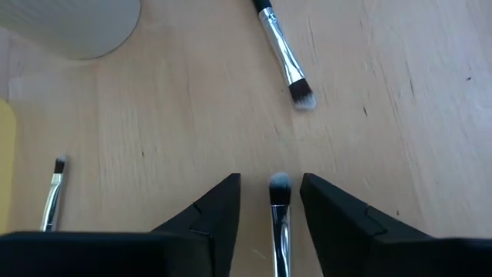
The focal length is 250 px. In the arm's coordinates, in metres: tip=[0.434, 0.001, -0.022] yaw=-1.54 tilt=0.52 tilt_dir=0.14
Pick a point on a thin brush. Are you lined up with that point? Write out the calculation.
Thin brush: pixel (279, 187)
Going straight down, the gripper lands at: (271, 184)
Gap right in the image ≈ 0.002 m
Gap up in the image ≈ -0.001 m
Image right, in the arm's axes = (cos(yaw), sin(yaw)) = (cos(-1.54), sin(-1.54)) = (0.031, -1.000)
Image up, in the arm's axes = (-sin(yaw), cos(yaw)) = (1.000, 0.031)
Move = gap right × image right + gap up × image up = 0.002 × (0.031, -1.000) + (-0.001) × (1.000, 0.031) = (-0.001, -0.002) m
New position = tip + move = (0.434, 0.001) + (-0.001, -0.002) = (0.433, -0.001) m
Distance to move = √((-0.001)² + (-0.002)²) = 0.002 m
Lined up (within 0.02 m)? 0.002 < 0.02, so yes
